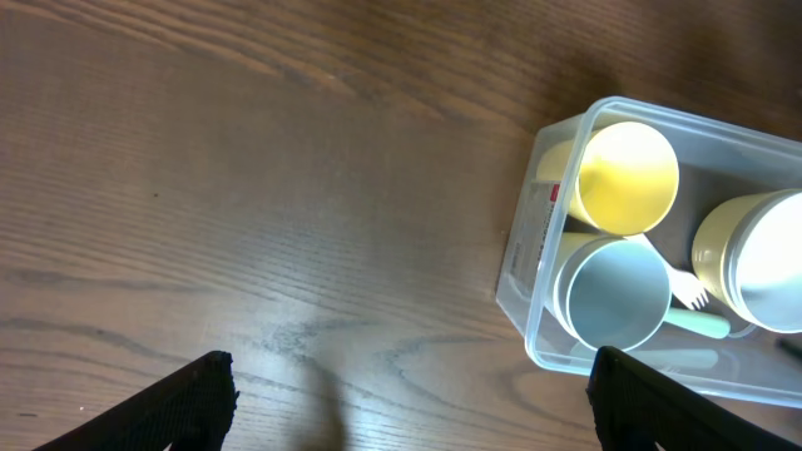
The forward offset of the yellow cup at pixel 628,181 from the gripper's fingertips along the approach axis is 22.1 centimeters.
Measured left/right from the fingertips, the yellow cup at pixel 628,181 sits 17.1 centimeters right.
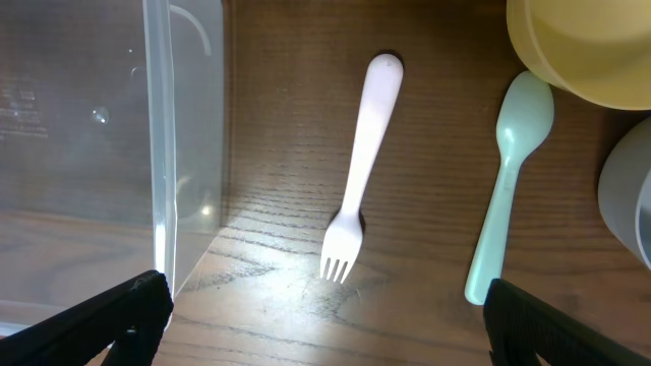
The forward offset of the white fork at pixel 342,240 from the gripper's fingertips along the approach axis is 11.6 centimeters.
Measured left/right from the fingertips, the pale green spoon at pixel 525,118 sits 12.2 centimeters right.
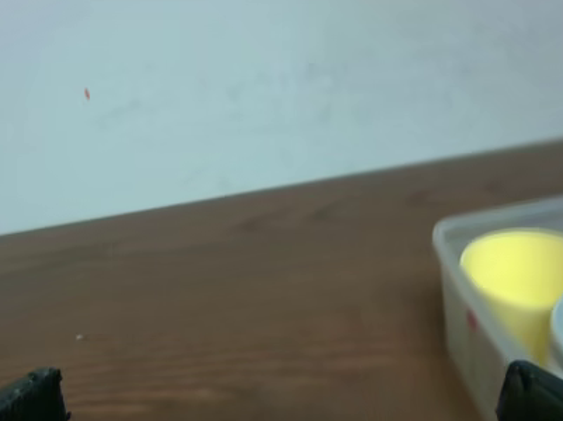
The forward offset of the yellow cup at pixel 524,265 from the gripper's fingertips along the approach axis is 17.4 centimeters.
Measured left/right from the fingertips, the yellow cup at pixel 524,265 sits 15.8 centimeters right.
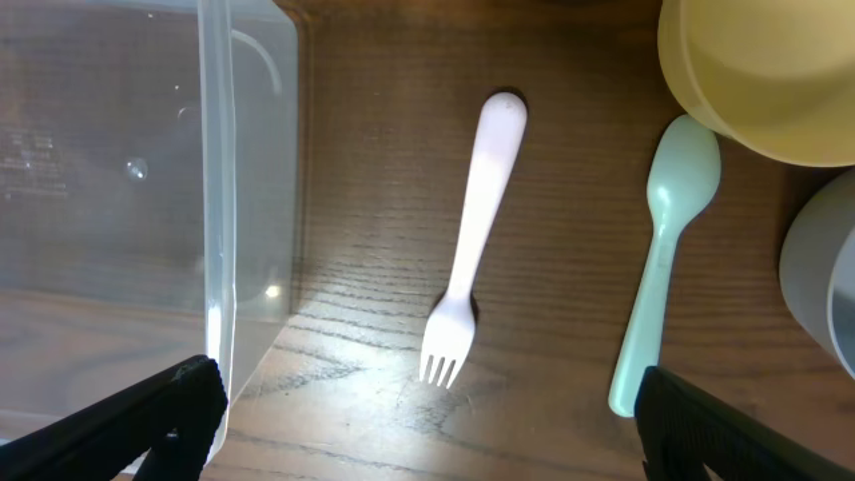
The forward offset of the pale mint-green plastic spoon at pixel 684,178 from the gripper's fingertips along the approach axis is 12.5 centimeters.
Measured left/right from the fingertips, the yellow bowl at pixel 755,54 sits 15.1 centimeters right.
